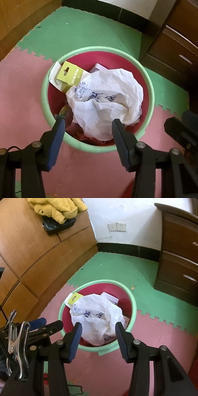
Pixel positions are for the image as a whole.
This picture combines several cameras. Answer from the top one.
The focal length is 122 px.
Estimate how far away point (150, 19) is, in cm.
61.3
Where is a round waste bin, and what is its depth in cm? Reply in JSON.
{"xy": [148, 110], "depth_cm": 22.6}
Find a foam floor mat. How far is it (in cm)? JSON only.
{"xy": [13, 97], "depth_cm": 46.1}
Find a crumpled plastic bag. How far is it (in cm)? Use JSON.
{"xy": [106, 101], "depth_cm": 22.7}
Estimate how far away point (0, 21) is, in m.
0.376
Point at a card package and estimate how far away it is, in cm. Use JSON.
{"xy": [70, 76], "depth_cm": 23.8}
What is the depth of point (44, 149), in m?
0.072
